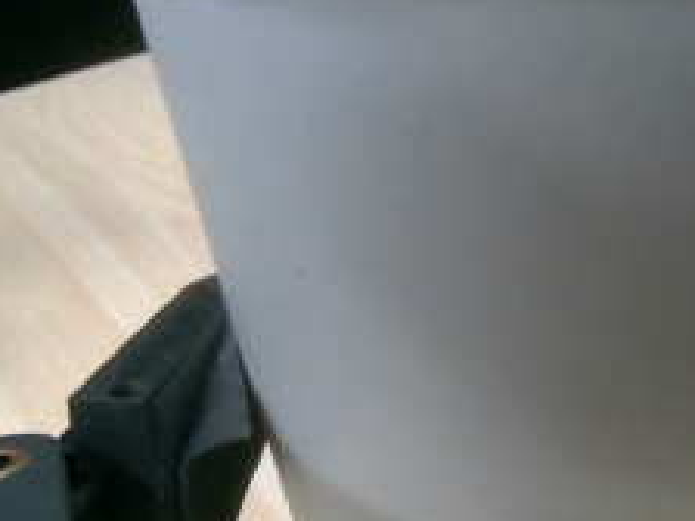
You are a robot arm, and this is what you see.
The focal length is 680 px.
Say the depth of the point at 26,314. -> Roughly 29.4 cm from the viewpoint.
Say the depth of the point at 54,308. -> Roughly 29.5 cm from the viewpoint.
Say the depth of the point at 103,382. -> Roughly 7.1 cm from the viewpoint.
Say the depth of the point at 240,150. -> Roughly 5.2 cm from the viewpoint.
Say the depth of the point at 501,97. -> Roughly 3.9 cm from the viewpoint.
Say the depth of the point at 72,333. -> Roughly 28.0 cm from the viewpoint.
